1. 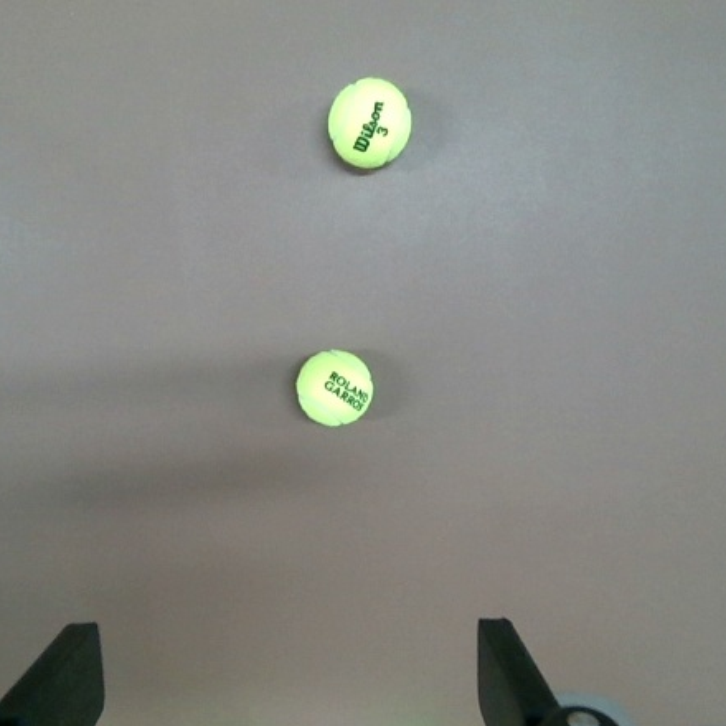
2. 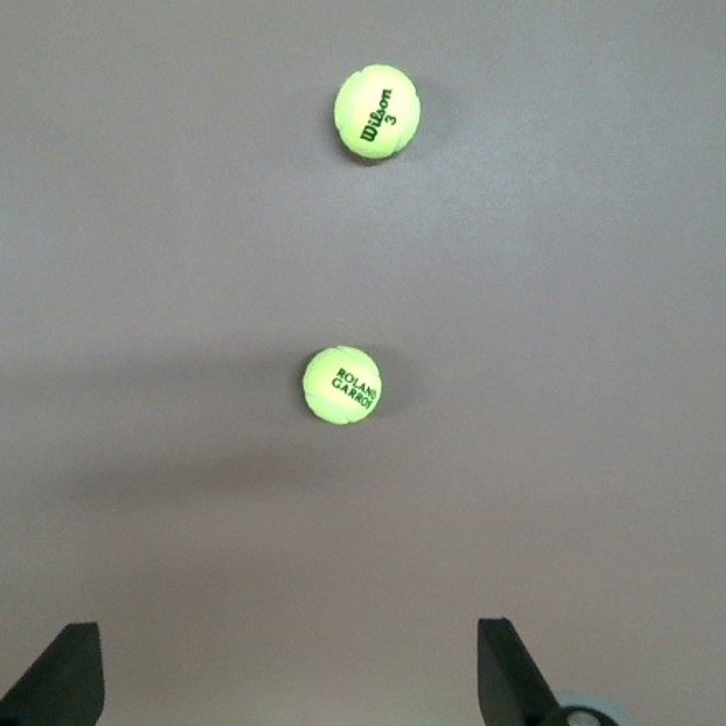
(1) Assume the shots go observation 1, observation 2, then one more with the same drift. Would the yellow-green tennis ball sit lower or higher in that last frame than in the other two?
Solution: higher
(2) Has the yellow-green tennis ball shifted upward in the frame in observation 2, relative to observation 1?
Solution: yes
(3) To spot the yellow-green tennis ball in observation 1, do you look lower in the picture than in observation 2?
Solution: yes
